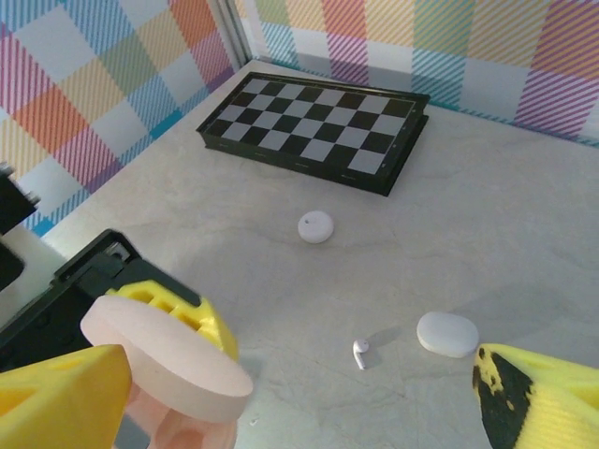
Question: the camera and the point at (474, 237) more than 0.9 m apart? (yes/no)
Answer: No.

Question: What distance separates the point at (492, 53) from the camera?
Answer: 0.518 m.

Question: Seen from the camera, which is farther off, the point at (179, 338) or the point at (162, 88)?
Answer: The point at (162, 88).

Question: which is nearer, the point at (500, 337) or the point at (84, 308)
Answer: The point at (84, 308).

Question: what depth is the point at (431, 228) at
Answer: 0.479 m.

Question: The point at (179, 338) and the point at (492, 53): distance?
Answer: 0.586 m.

